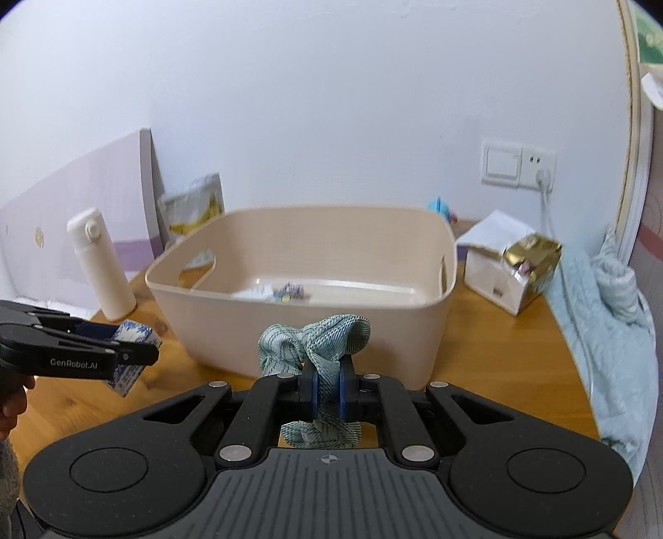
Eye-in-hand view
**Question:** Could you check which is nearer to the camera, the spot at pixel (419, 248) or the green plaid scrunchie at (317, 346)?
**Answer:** the green plaid scrunchie at (317, 346)

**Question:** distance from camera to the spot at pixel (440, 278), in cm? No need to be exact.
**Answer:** 32 centimeters

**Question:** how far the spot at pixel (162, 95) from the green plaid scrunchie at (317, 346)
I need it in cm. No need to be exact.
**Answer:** 79 centimeters

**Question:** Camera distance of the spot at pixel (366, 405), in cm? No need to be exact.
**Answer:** 9 centimeters

